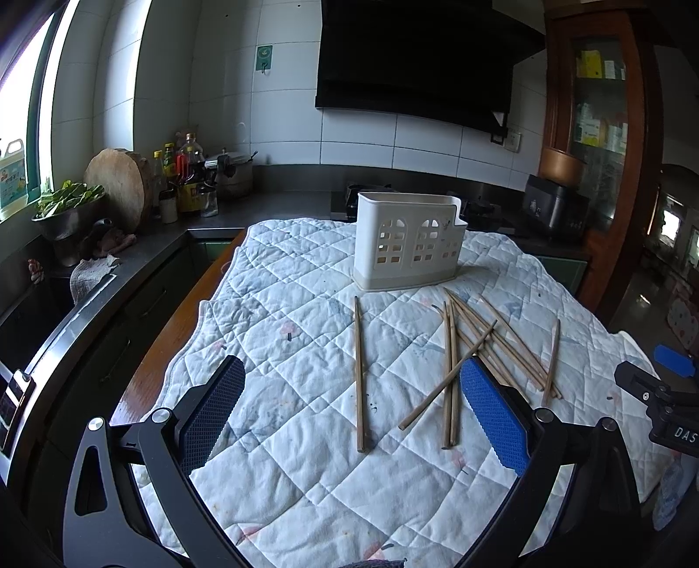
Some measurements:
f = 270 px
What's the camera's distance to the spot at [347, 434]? It's about 21.8 centimetres away.
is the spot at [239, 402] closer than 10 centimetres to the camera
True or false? false
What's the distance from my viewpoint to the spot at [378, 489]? Somewhere near 17.1 centimetres.
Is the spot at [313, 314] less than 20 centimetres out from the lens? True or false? false
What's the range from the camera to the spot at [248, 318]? Close to 34.8 centimetres.
